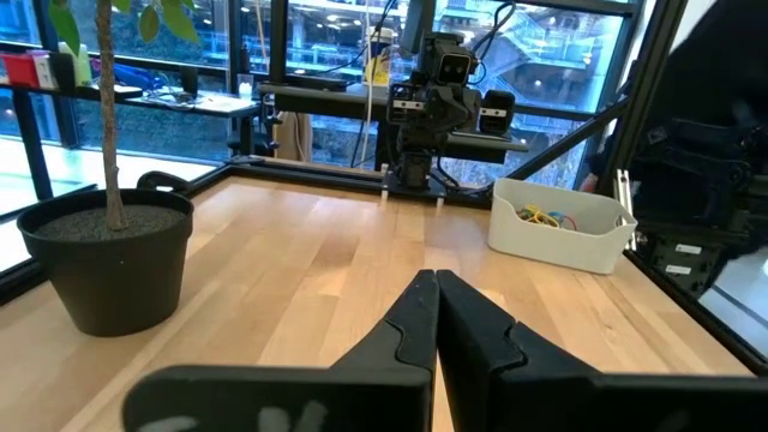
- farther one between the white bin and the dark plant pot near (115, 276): the white bin
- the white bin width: 18.0 centimeters
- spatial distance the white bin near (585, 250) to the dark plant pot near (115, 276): 53.7 centimeters
